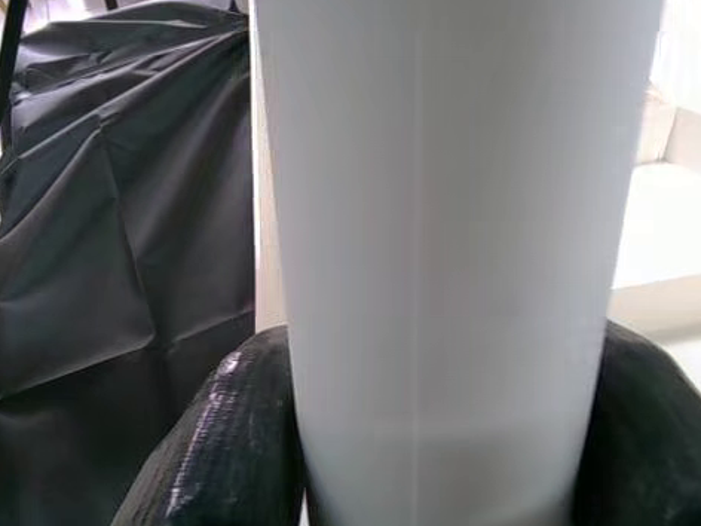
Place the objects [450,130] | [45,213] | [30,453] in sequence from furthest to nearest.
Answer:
[45,213] → [30,453] → [450,130]

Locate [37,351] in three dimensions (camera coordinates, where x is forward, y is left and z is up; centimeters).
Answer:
(31.4, 16.1, -4.6)

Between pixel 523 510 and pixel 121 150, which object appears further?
pixel 121 150

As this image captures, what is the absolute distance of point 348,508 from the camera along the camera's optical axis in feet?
0.219

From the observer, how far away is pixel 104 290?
0.341 meters

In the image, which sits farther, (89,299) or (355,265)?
(89,299)

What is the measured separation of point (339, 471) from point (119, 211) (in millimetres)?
355

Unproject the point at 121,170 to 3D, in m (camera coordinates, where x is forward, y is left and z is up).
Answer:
(0.413, 0.154, 0.062)

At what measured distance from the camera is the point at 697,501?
54mm

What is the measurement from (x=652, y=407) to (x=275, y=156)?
47mm

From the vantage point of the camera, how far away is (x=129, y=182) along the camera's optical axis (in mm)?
404

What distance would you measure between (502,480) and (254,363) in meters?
0.032

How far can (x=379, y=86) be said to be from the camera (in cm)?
5.3

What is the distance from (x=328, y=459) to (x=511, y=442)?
0.79 inches

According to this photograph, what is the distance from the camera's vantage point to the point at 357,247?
56 millimetres

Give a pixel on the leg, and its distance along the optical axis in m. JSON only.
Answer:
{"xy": [450, 235], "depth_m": 0.053}

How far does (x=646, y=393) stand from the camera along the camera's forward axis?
0.063m

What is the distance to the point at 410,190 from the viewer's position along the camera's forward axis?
0.053 meters
